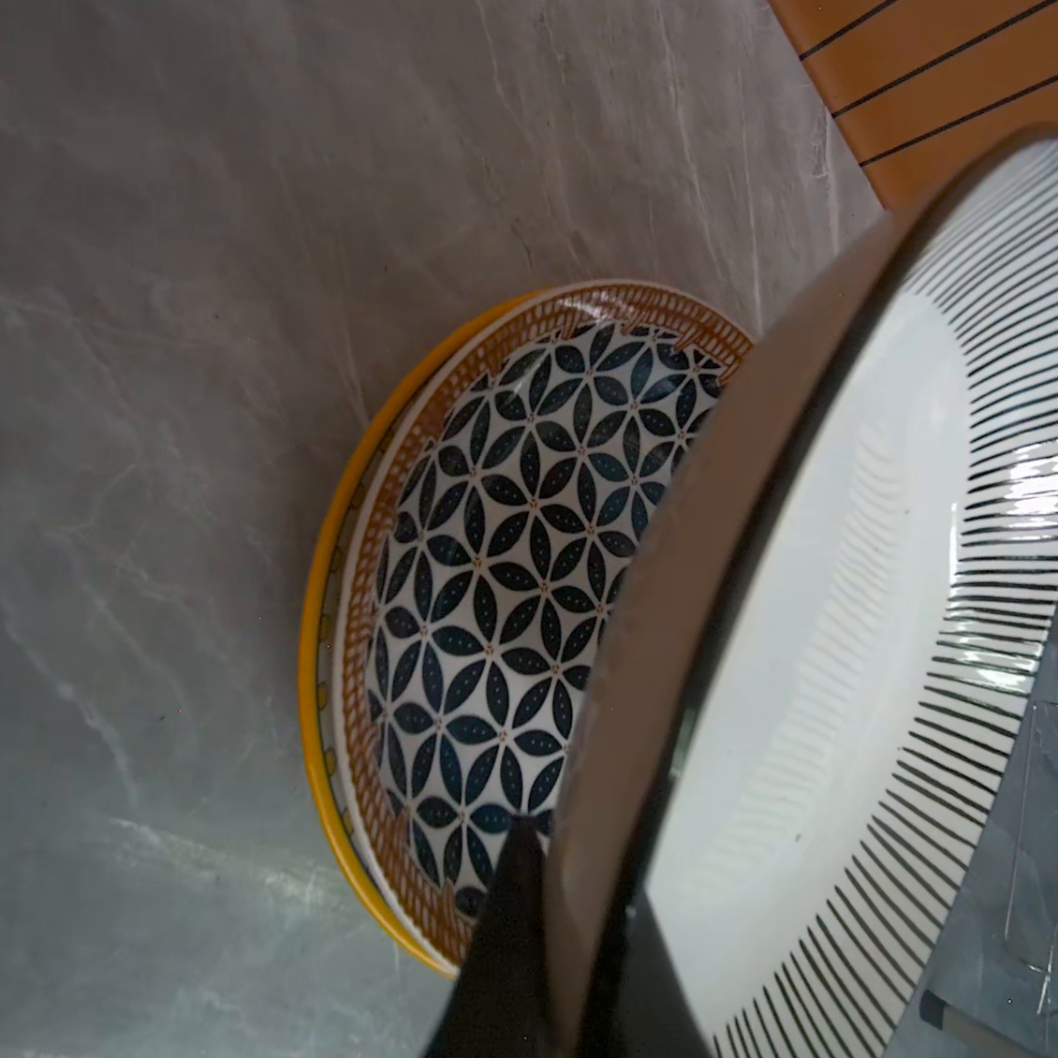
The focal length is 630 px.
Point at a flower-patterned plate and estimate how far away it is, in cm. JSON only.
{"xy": [529, 457], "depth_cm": 20.6}
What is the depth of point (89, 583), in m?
0.152
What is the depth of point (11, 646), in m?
0.144
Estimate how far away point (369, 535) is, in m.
0.145
